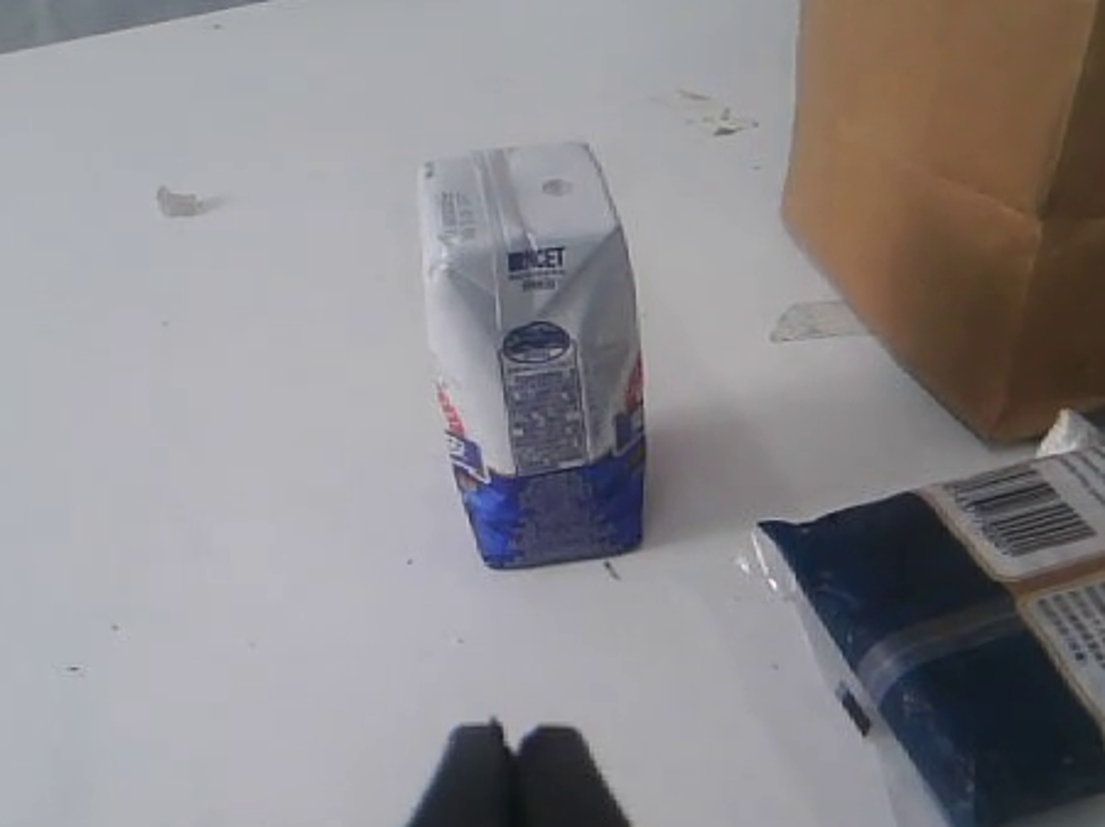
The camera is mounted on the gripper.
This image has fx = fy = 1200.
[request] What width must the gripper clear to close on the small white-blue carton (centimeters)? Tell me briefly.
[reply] The small white-blue carton: about 5.0 cm.
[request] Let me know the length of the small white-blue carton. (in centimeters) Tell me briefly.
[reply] Maybe 10.8 cm.
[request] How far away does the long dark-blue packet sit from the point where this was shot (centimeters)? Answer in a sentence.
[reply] I'd estimate 26.5 cm.
